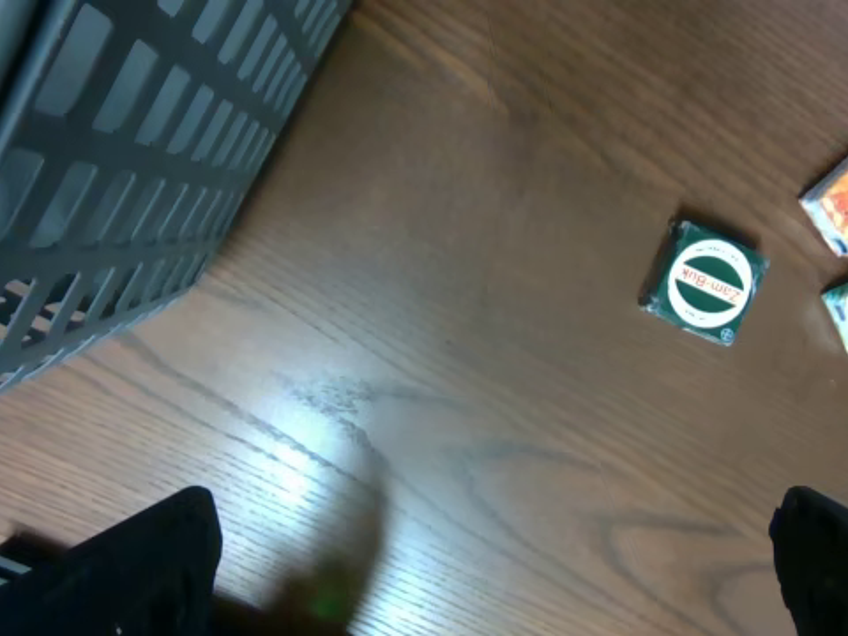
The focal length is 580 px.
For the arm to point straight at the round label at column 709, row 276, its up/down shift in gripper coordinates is 6.3cm down.
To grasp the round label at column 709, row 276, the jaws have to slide right.
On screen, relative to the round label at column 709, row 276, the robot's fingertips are lower.
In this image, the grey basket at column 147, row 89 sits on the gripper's left.
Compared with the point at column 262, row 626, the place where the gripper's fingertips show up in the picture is higher.
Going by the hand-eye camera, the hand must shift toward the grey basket up.
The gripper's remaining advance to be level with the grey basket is 11.1cm.
